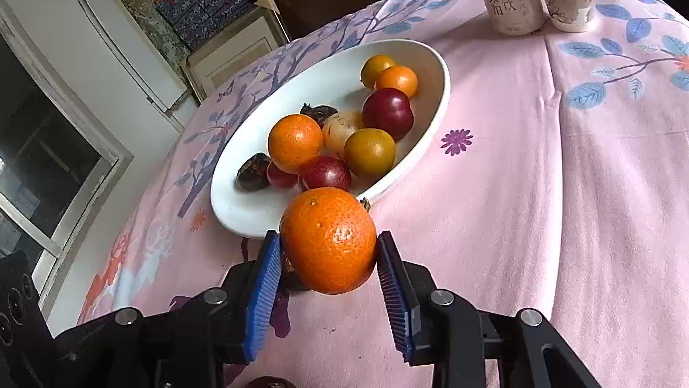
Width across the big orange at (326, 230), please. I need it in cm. 3.5 cm.
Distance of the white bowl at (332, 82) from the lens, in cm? 36.6 cm.
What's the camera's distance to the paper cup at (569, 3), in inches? 7.4 in.
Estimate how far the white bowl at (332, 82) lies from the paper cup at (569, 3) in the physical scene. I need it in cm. 28.5 cm.
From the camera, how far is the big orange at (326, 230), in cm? 11.0 cm.
